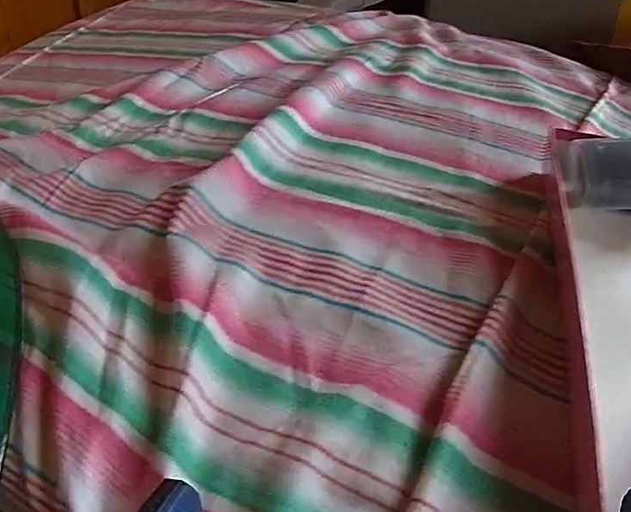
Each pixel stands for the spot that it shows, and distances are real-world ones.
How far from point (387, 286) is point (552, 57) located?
36.6cm

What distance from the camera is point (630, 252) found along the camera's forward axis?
0.254m

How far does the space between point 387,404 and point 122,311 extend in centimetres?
13.4

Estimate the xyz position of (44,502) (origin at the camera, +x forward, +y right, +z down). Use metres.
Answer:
(0.182, -0.116, 0.094)

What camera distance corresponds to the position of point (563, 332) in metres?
0.218

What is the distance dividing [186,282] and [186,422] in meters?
0.074

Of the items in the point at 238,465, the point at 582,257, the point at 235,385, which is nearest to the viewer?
the point at 238,465

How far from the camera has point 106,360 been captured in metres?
0.219

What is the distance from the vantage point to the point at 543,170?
0.321 m

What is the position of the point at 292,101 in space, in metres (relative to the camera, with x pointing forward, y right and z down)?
(0.375, -0.019, -0.112)

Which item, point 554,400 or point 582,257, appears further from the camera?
point 582,257

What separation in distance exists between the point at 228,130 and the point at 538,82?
267 mm

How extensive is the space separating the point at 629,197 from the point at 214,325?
22.7 cm

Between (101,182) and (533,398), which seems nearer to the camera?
(533,398)

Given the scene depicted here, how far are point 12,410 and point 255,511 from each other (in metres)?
0.129

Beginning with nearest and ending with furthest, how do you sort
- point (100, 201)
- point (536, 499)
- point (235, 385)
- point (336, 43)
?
point (536, 499)
point (235, 385)
point (100, 201)
point (336, 43)

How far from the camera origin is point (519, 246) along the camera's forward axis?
266 millimetres

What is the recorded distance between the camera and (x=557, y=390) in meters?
0.197

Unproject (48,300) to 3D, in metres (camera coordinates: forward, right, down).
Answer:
(0.248, -0.138, 0.018)

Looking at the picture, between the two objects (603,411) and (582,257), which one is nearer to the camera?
(603,411)

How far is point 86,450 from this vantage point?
18.4 cm

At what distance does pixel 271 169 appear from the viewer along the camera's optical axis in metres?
0.333

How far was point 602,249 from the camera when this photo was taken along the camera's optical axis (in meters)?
0.256
